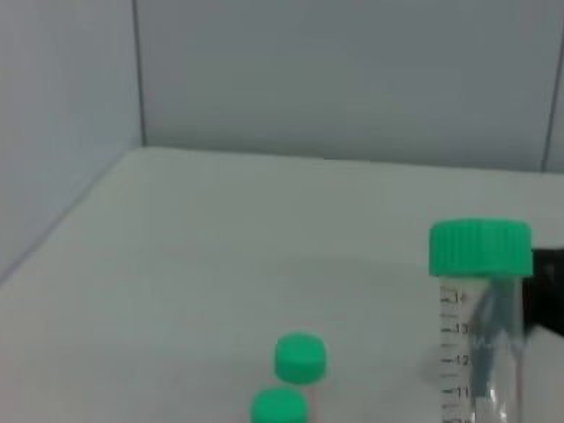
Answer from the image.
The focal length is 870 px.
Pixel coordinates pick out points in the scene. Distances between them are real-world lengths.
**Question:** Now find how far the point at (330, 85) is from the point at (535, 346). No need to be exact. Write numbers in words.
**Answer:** thirty-four centimetres

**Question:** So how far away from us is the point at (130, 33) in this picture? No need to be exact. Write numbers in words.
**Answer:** seventy-nine centimetres

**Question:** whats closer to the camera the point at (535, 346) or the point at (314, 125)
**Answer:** the point at (535, 346)

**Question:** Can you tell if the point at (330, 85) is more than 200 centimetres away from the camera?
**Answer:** no

